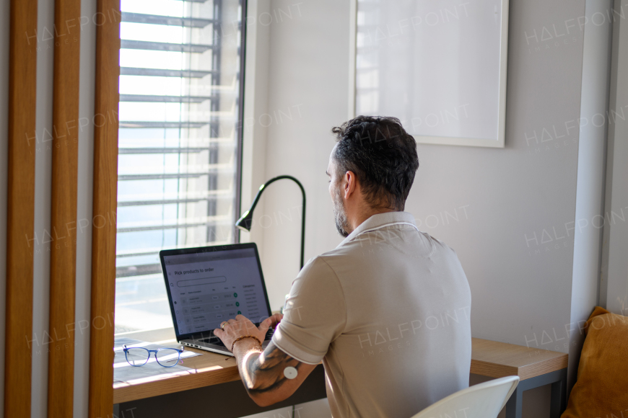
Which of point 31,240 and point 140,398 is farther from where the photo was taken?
point 140,398

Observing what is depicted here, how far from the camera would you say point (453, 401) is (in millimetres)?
1614

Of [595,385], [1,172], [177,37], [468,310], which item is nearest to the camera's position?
[1,172]

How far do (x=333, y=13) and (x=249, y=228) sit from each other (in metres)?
0.91

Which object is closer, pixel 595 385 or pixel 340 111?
pixel 595 385

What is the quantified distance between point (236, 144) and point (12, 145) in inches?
58.0

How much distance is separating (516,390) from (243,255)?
3.16 feet

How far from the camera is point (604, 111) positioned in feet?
8.36

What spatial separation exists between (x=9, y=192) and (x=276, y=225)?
5.01 feet

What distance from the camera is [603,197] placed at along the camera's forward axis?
257 cm

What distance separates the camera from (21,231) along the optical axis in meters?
1.70

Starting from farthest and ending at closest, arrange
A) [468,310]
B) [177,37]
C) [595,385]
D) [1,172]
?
[177,37] → [595,385] → [468,310] → [1,172]

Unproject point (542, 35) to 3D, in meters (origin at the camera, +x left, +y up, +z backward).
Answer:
(-0.72, 0.54, -2.46)

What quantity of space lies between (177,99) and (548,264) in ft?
4.66

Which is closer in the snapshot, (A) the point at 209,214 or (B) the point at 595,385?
(B) the point at 595,385

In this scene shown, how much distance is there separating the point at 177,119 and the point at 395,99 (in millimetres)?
792

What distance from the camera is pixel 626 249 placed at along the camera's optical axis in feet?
8.30

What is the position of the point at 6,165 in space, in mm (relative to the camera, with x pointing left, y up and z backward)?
(639, 91, -1698)

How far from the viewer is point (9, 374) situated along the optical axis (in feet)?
5.64

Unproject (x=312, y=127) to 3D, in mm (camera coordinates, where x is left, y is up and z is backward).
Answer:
(4, 307, -3022)

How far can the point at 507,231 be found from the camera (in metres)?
2.56

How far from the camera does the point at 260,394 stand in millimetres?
1950

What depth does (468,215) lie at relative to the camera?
104 inches
